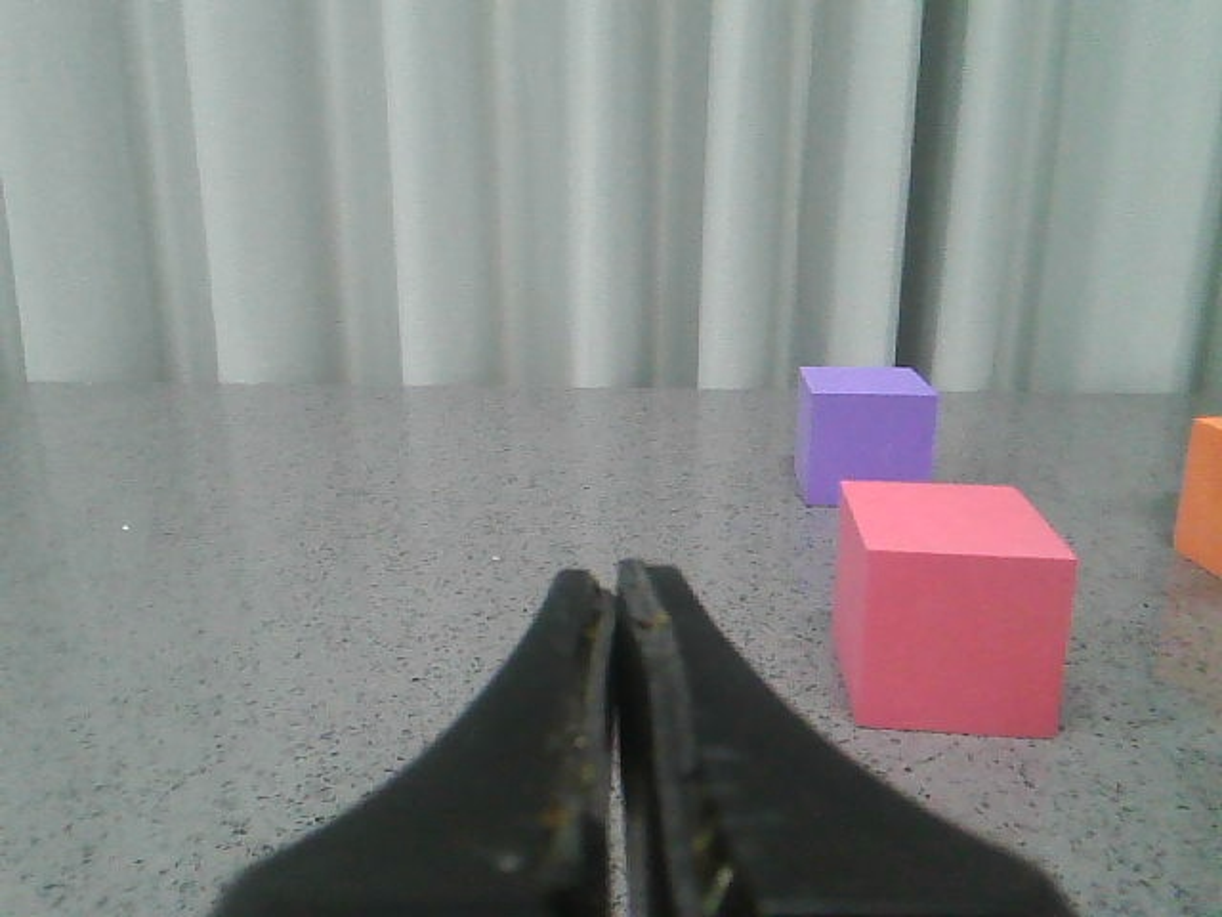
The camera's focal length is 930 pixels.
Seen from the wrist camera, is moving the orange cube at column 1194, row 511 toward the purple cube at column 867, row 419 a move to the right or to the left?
left

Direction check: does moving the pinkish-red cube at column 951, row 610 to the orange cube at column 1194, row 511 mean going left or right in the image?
right

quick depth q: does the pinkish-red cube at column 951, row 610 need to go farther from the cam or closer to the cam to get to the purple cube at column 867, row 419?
farther

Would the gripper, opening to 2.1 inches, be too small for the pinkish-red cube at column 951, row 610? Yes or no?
Yes

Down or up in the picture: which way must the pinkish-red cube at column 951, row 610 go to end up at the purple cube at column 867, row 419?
up

